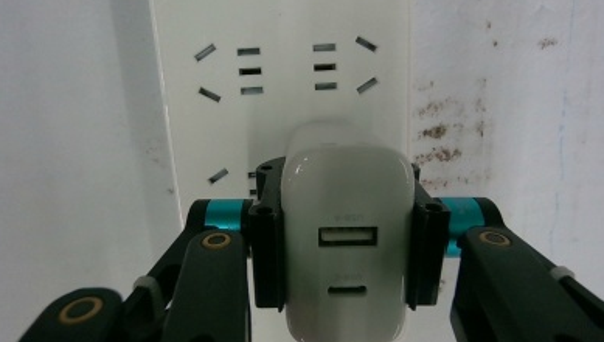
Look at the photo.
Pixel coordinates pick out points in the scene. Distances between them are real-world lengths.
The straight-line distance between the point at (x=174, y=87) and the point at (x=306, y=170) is 0.06 metres.
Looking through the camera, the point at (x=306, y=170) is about 0.08 metres away.
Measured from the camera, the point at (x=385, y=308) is 0.09 metres away.
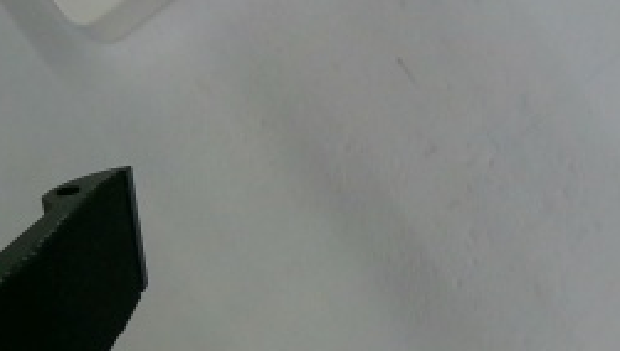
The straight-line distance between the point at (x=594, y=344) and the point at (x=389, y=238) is 0.11 metres.
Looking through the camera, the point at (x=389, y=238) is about 0.25 metres away.
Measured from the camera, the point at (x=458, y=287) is 0.25 metres away.
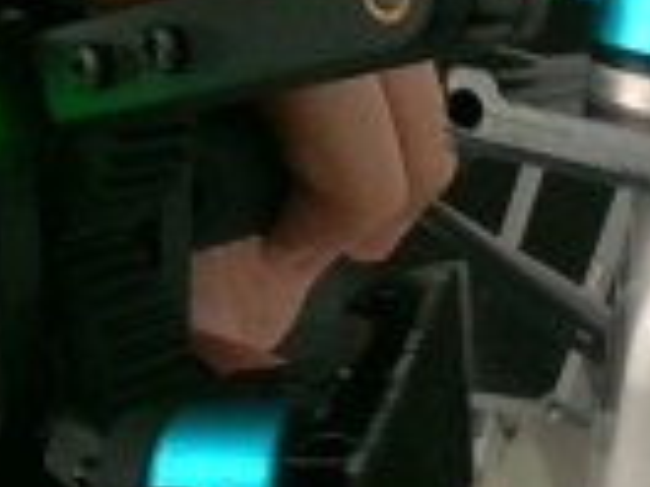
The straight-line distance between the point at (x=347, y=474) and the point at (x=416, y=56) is 0.03 metres.
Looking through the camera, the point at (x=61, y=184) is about 0.11 metres away.
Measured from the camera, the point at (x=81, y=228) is 0.11 metres away.
